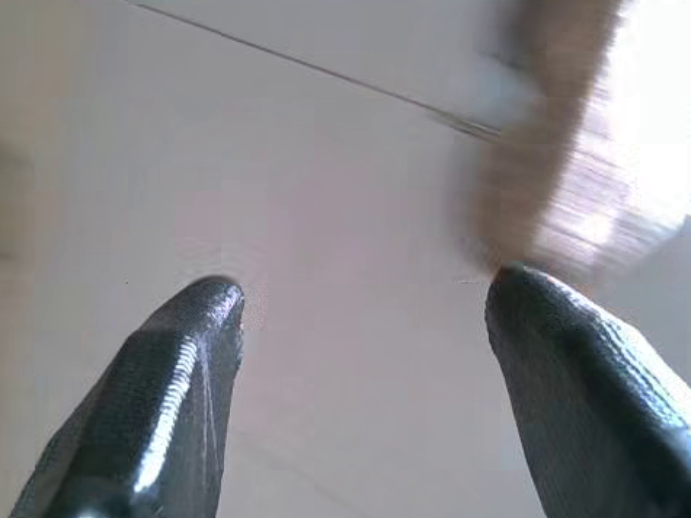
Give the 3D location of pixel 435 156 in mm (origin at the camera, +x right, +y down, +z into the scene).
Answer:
(48, -55, 319)

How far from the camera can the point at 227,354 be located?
0.288 ft

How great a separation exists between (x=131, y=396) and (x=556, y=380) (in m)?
0.05

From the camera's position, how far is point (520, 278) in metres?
0.10

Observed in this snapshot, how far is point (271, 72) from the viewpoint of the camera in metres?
0.36

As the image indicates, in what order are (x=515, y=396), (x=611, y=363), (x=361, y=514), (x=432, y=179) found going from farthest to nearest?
1. (x=361, y=514)
2. (x=432, y=179)
3. (x=515, y=396)
4. (x=611, y=363)

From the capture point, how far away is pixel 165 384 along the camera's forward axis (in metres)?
0.06

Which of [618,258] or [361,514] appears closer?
[618,258]

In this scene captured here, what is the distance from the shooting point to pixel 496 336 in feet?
0.33

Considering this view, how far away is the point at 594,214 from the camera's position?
11.15 inches

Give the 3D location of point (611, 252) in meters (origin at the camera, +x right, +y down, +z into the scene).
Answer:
(0.124, -0.003, 0.280)

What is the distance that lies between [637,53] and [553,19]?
41 millimetres

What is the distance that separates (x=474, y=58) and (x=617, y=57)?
0.215 feet

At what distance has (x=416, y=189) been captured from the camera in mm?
326

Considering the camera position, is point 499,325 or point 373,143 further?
point 373,143

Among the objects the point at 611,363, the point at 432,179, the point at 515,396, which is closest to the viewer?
the point at 611,363

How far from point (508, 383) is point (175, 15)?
371 millimetres

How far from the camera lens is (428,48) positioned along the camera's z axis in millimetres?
314

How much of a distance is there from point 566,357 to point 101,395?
0.181ft

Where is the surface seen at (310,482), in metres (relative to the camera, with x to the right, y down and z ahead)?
(-0.024, 0.149, 0.394)

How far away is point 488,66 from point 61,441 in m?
0.29

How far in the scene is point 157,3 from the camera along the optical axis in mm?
391

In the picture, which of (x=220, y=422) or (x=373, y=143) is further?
(x=373, y=143)
